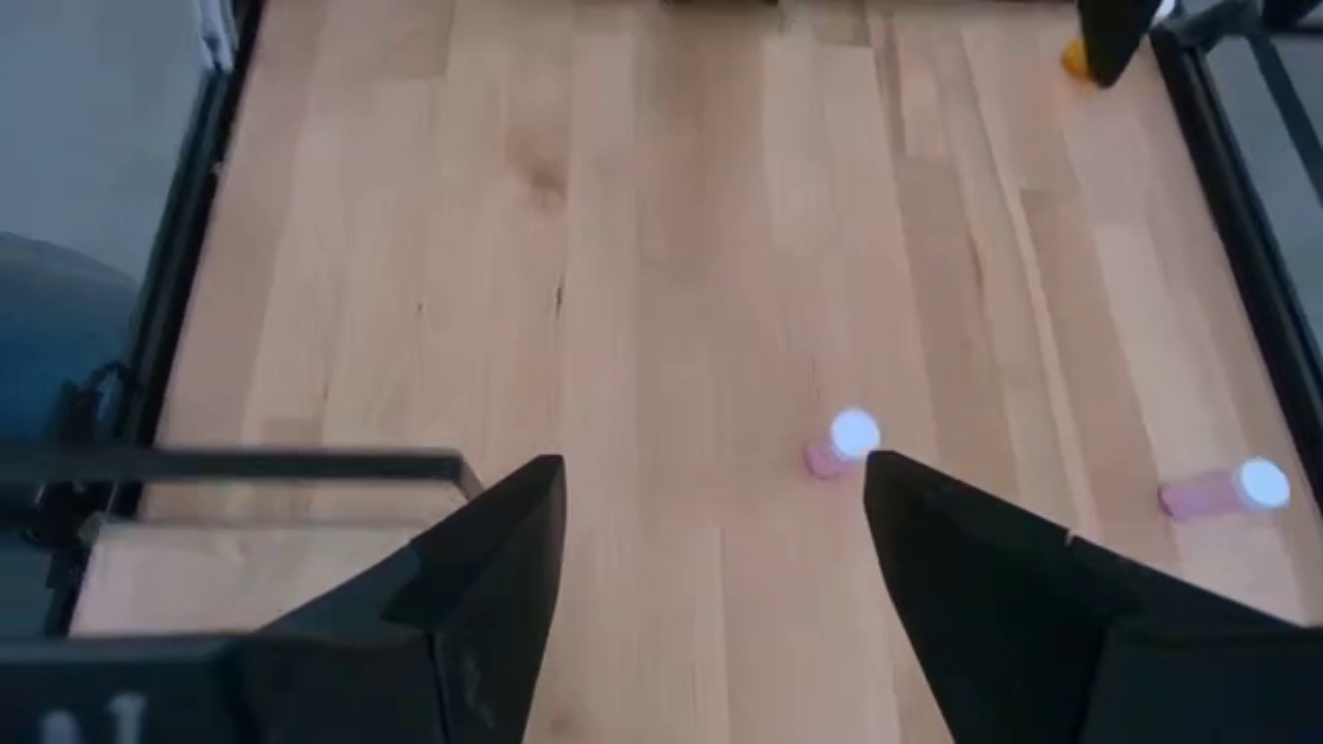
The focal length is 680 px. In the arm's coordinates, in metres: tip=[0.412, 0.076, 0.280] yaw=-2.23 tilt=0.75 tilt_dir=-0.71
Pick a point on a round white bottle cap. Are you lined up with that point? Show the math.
Round white bottle cap: at (856, 435)
Where the gripper would land if lowered straight down: (660, 600)
Offset right in the image: about 0.101 m
Offset up in the image: about 0.078 m
Image right, in the arm's axes = (cos(yaw), sin(yaw)) = (cos(-2.23), sin(-2.23)) = (-0.612, -0.790)
Image up, in the arm's axes = (-sin(yaw), cos(yaw)) = (0.790, -0.612)
Move = offset right * image right + offset up * image up = 0.101 * (-0.612, -0.790) + 0.078 * (0.790, -0.612) = (0.000, -0.128) m
Goal = tip + move = (0.412, 0.076) + (0.000, -0.128) = (0.412, -0.052) m
Length of the move = sqrt(0.000^2 + (-0.128)^2) = 0.128 m
Lined up (within 0.02 m)? 0.128 >= 0.02, so no
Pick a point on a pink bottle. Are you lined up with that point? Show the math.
Pink bottle: at (1247, 486)
Where the gripper would land if lowered straight down: (660, 600)
Offset right in the image: about 0.313 m
Offset up in the image: about 0.054 m
Image right, in the arm's axes = (cos(yaw), sin(yaw)) = (cos(-2.23), sin(-2.23)) = (-0.612, -0.790)
Image up, in the arm's axes = (-sin(yaw), cos(yaw)) = (0.790, -0.612)
Move = offset right * image right + offset up * image up = 0.313 * (-0.612, -0.790) + 0.054 * (0.790, -0.612) = (-0.149, -0.280) m
Goal = tip + move = (0.412, 0.076) + (-0.149, -0.280) = (0.263, -0.204) m
Length of the move = sqrt((-0.149)^2 + (-0.280)^2) = 0.317 m
Lined up (within 0.02 m)? 0.317 >= 0.02, so no
